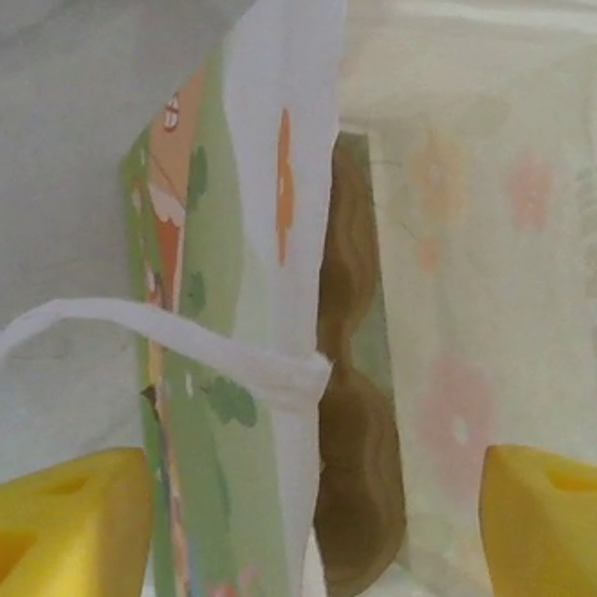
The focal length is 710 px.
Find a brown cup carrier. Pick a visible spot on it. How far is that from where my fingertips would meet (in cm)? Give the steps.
Where the fingertips would meet: at (315, 485), depth ~ 9.3 cm
Brown cup carrier: at (359, 477), depth ~ 32.8 cm
Ahead = object depth - fingertip depth = 32.8 - 9.3 = 23.5 cm
Right of the fingertips ~ 2.3 cm
Down from the fingertips ~ 8.6 cm
Total distance = sqrt(ahead**2 + right**2 + down**2) = sqrt(23.5**2 + 2.3**2 + 8.6**2) = 25.1 cm
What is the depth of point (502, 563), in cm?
8.5
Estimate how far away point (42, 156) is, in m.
0.328
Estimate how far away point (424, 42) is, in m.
0.201
